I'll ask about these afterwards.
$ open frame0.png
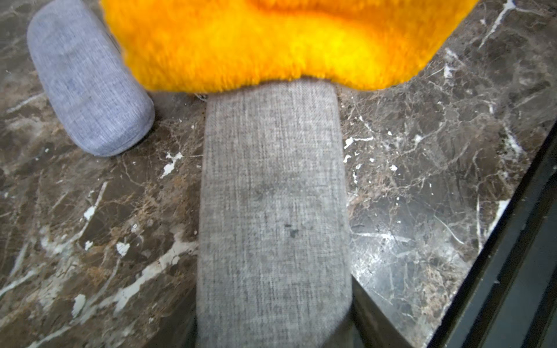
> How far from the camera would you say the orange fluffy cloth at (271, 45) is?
6.3 cm.
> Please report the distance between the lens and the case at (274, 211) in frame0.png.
7.0 cm.
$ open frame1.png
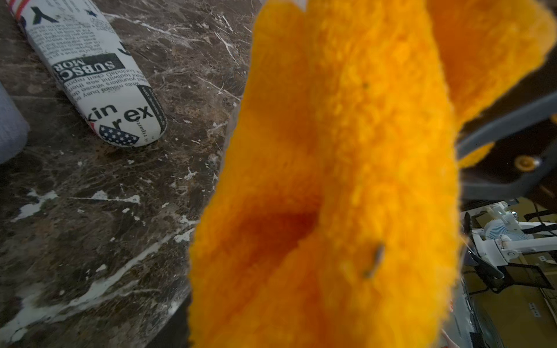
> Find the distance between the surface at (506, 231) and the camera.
90.5 cm.
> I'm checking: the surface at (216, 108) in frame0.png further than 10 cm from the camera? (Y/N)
N.
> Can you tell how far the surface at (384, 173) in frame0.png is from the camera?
17.1 cm.
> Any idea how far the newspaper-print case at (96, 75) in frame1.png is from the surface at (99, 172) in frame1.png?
7.5 cm.
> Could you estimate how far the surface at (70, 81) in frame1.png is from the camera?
15.0 cm.
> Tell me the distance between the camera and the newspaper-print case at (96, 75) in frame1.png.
16.0 cm.
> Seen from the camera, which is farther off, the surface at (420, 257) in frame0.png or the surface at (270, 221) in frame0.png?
The surface at (420, 257) in frame0.png.
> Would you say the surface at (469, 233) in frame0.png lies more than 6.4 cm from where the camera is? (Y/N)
Y.
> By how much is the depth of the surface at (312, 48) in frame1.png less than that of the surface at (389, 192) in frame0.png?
11.5 cm.
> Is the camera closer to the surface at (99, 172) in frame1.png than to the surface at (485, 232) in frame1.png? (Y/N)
Y.
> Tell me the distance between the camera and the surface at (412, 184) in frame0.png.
16.9 cm.
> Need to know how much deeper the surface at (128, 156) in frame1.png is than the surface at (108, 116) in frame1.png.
2.5 cm.
